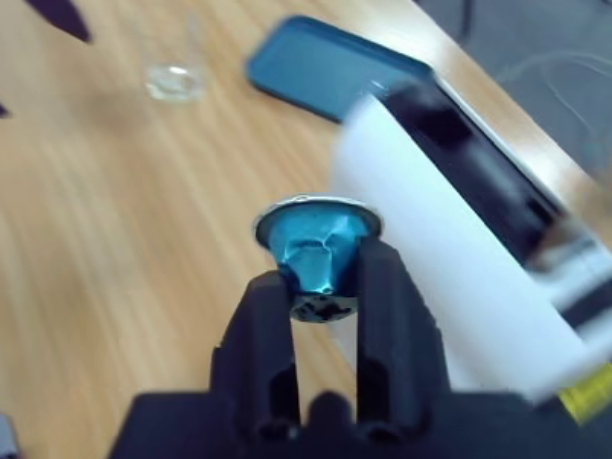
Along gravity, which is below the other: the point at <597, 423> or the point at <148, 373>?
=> The point at <148, 373>.
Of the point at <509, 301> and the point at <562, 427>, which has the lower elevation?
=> The point at <562, 427>.
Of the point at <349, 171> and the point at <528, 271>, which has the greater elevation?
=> The point at <528, 271>.
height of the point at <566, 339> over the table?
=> 213 mm.
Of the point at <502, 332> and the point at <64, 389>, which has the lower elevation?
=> The point at <64, 389>.
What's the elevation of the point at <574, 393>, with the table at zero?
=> 167 mm.
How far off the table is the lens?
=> 397 mm.
